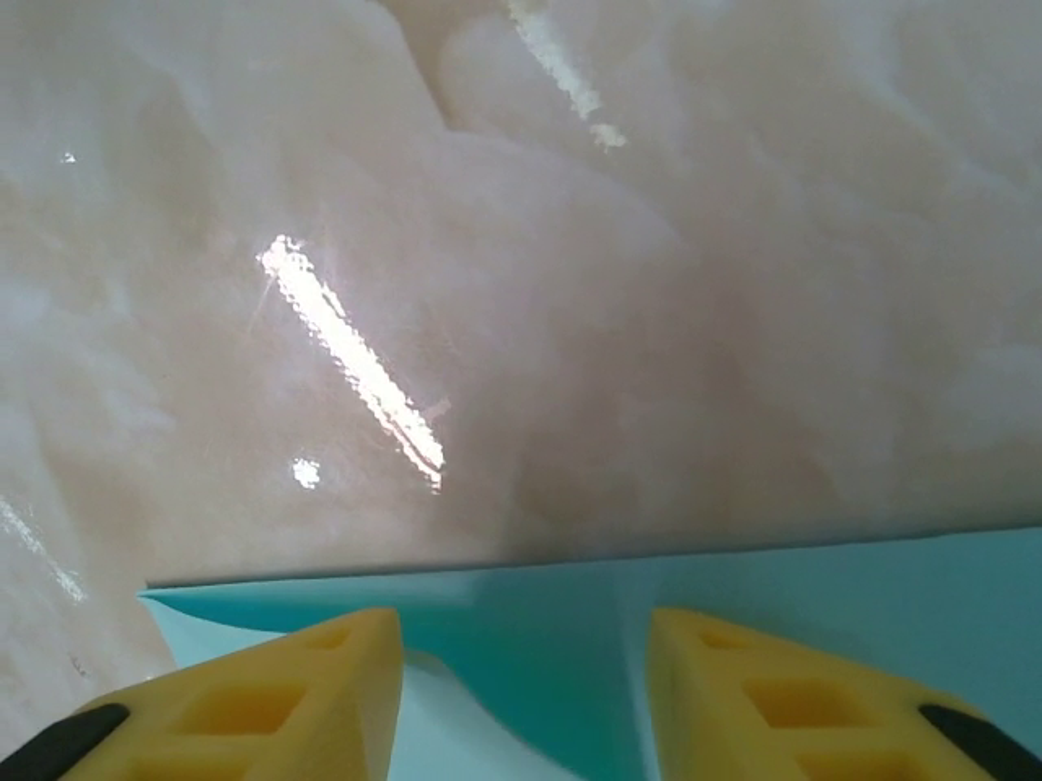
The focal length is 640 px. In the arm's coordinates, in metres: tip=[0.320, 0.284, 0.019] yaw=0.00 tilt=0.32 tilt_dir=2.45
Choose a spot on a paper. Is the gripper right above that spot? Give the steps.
Paper: pixel (941, 610)
Where the gripper would land: (538, 609)
Error right in the picture ≈ 0.057 m
Error up in the picture ≈ 0.007 m
Picture right, in the arm's axes = (cos(yaw), sin(yaw)) = (cos(0.00), sin(0.00)) = (1.000, 0.000)
Picture up, in the arm's axes = (-sin(yaw), cos(yaw)) = (0.000, 1.000)
Move = error right · picture right + error up · picture up = 0.057 · (1.000, 0.000) + 0.007 · (0.000, 1.000) = (0.057, 0.007) m
Goal = tip + move = (0.320, 0.284) + (0.057, 0.007) = (0.377, 0.291) m
Distance to move = √(0.057² + 0.007²) = 0.057 m
Lined up (within 0.02 m)? 0.057 ≥ 0.02, so no
